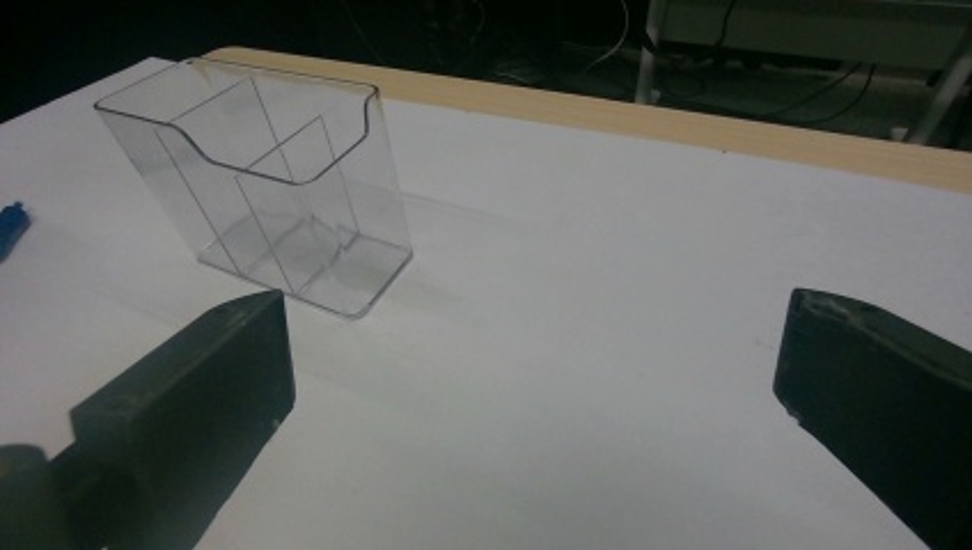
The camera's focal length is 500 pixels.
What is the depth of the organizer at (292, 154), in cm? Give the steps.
True size ≈ 13.2 cm
Edge pixels: (136, 166), (401, 207)
Size in pixels = √((401 − 136)² + (207 − 166)²) = 268 px
Distance from the camera = focal length × true size / size in pixels = 500 × 13.2 / 268 = 24.6 cm
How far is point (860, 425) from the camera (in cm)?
7.2
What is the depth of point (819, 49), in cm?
128.3
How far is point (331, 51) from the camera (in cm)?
151.4
